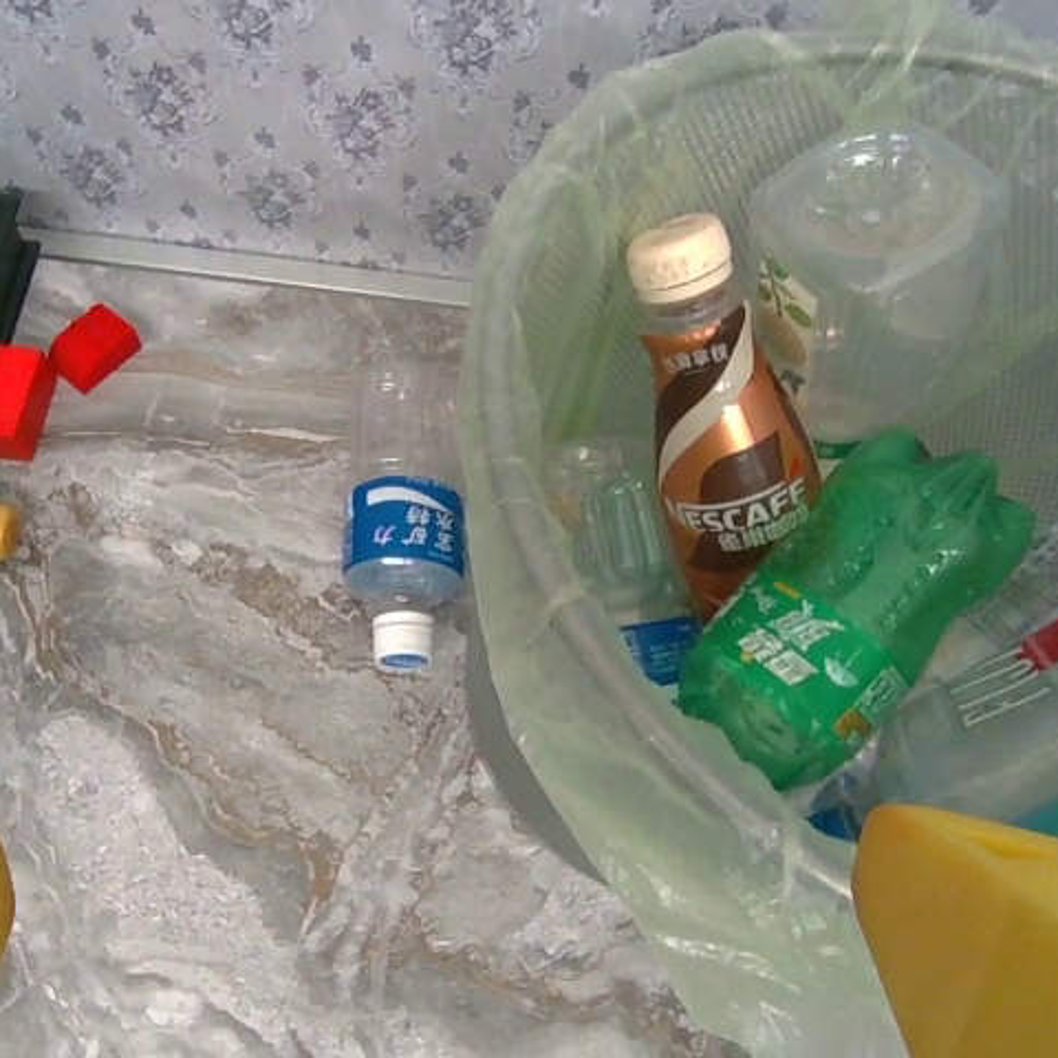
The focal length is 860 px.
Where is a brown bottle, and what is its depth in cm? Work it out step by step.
Location: (726, 439)
Edges: (656, 427), (786, 393)
Apparent span = √((786 - 656)² + (427 - 393)²) = 134 px
Physical span ≈ 4.5 cm
Distance = focal length × physical span / apparent span = 860 × 4.5 / 134 = 28.9 cm
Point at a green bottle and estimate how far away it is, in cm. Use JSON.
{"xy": [840, 605], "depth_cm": 26.1}
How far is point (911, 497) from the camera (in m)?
0.267
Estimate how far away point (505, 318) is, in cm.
20.5
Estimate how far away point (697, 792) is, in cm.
16.3
